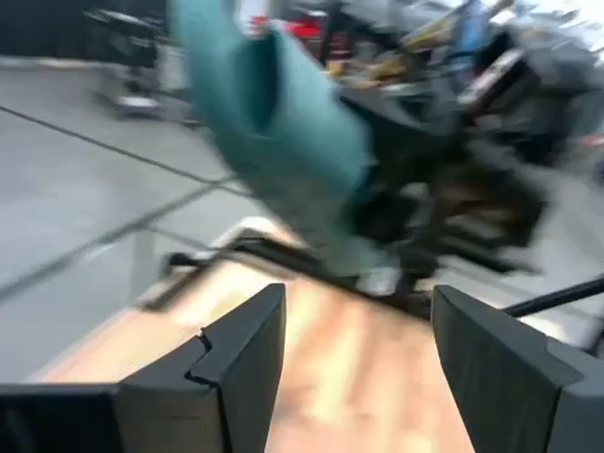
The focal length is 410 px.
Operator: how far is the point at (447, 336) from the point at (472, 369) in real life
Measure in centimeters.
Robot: 1.3 centimeters.
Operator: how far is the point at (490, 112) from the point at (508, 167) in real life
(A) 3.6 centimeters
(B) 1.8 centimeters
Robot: A
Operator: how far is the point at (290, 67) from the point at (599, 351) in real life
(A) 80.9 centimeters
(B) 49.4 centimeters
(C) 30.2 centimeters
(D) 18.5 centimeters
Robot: A
